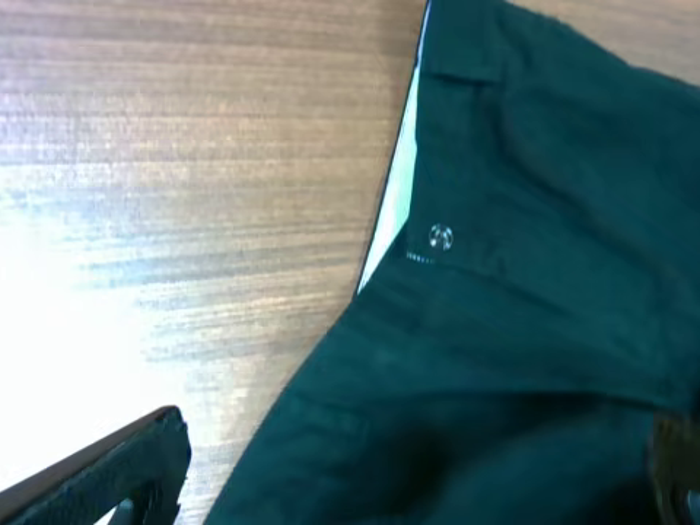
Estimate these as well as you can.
Euclidean distance, fingertips → the snap button, in inches? Number only. Answer: 7.6
Is the cloth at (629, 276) inside 14 inches of the manipulator's finger tips? Answer: Yes.
